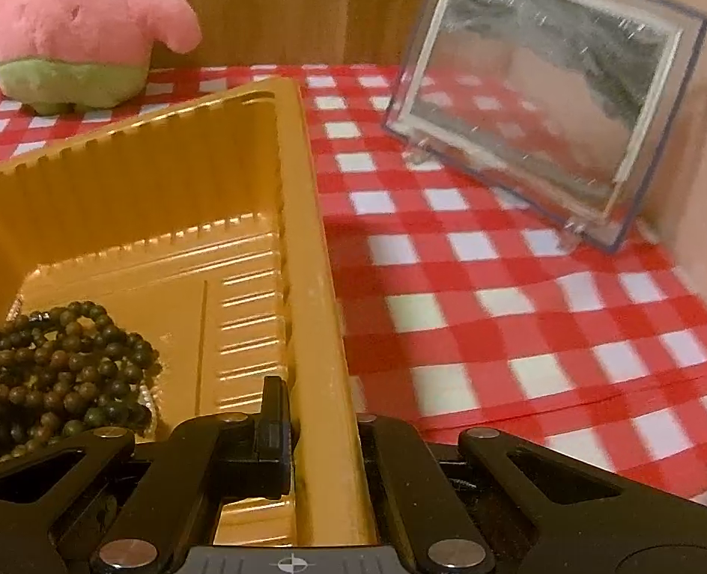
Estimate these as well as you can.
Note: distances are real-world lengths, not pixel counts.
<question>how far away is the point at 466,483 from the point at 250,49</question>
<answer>Just about 22.1 in.</answer>
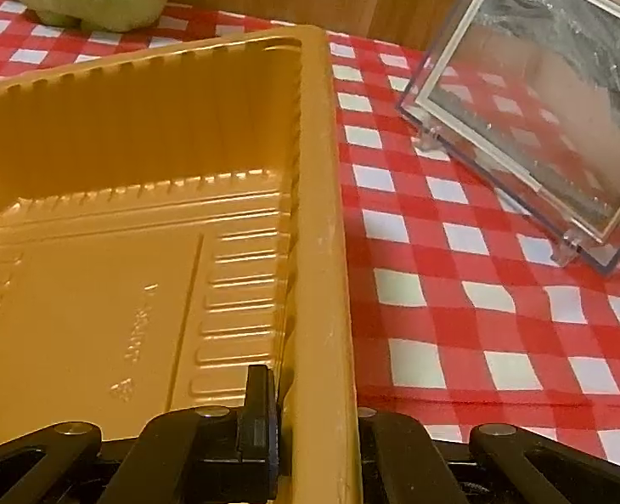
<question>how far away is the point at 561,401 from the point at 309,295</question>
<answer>Just about 8.9 in.</answer>
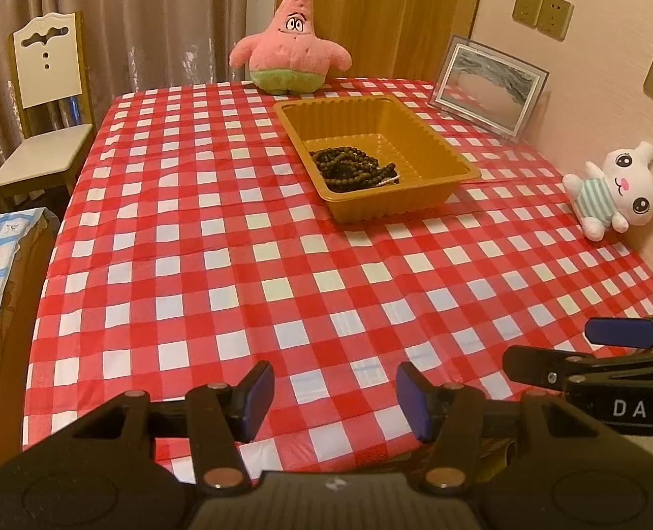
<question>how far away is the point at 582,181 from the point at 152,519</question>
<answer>Just about 25.0 in.</answer>
